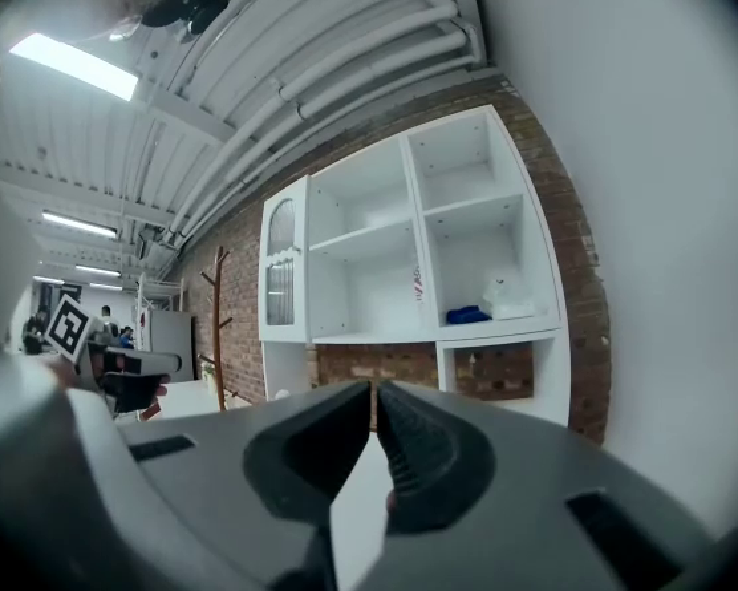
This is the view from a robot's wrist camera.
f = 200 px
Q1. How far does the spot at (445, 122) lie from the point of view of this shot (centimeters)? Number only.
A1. 46.8

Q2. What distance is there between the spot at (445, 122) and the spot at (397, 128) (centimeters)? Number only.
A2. 61.0

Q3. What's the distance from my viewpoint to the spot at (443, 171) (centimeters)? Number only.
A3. 69.7

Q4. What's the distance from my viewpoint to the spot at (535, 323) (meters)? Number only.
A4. 0.354

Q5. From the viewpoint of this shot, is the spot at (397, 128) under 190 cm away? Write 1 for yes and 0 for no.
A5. 1

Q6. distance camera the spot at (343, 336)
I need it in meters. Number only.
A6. 0.647

